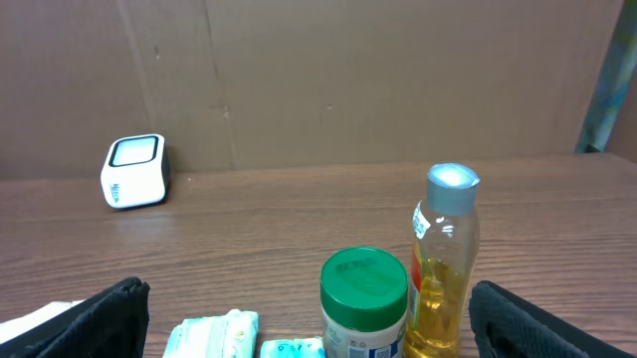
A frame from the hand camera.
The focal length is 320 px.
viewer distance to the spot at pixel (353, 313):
21 centimetres
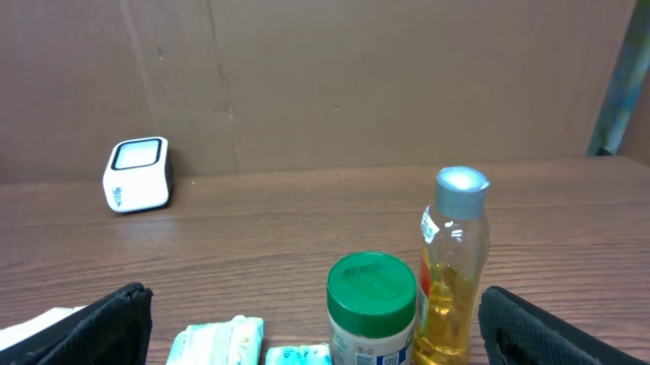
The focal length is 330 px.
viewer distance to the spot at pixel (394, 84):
57 centimetres
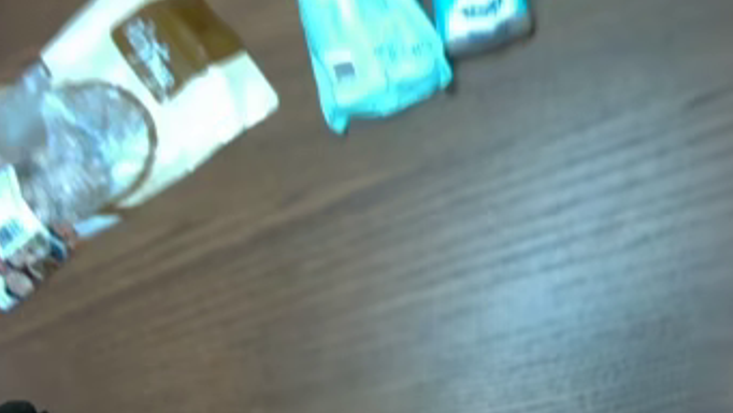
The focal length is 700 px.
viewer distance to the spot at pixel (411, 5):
39 centimetres
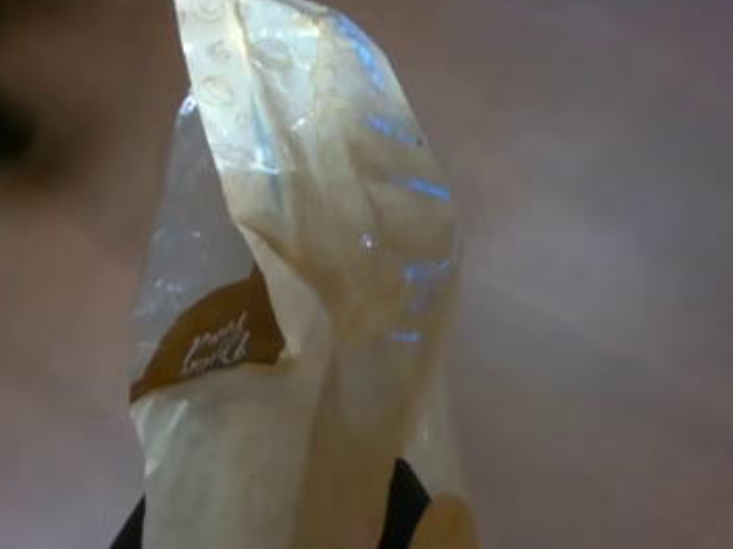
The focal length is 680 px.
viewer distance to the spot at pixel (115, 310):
33 centimetres
